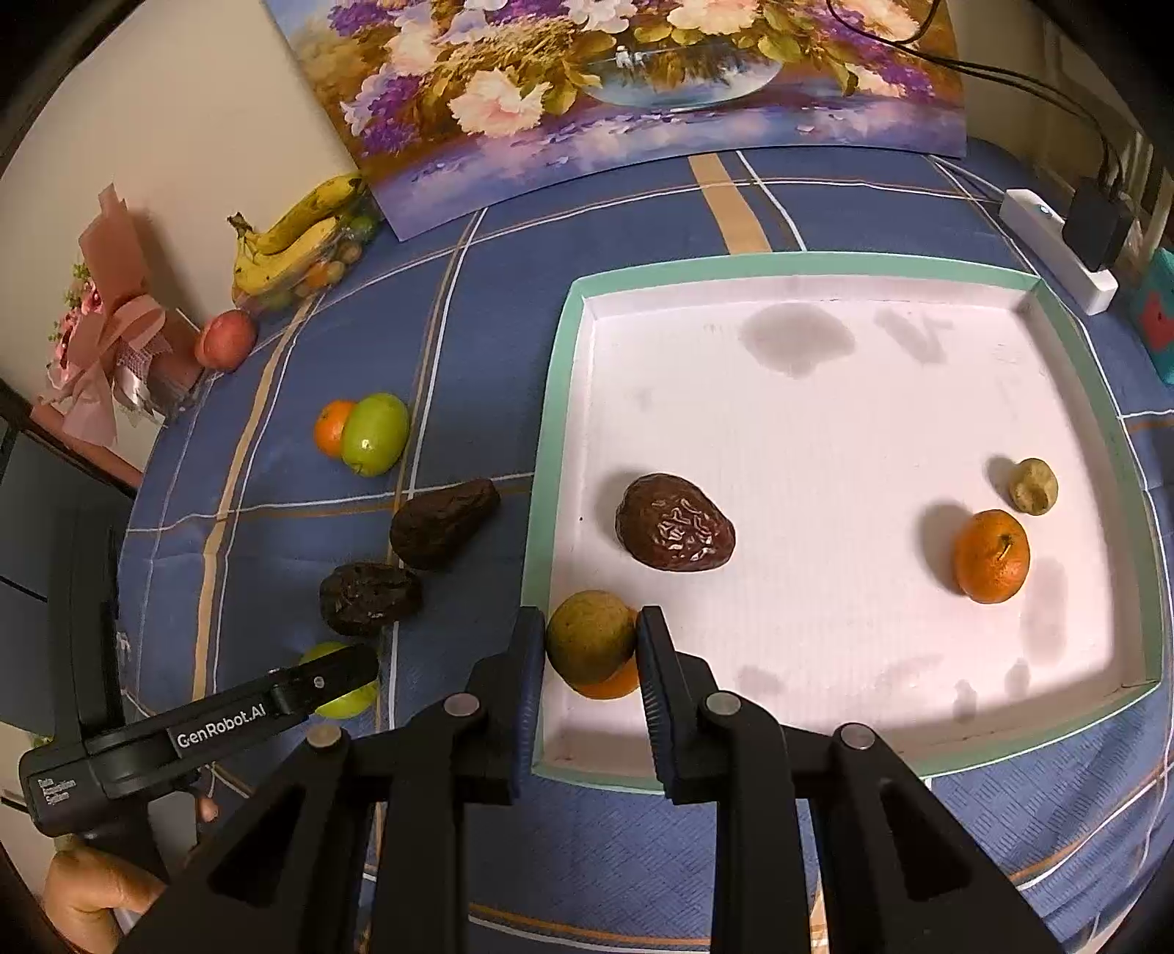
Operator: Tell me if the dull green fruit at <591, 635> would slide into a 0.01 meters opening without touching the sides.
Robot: no
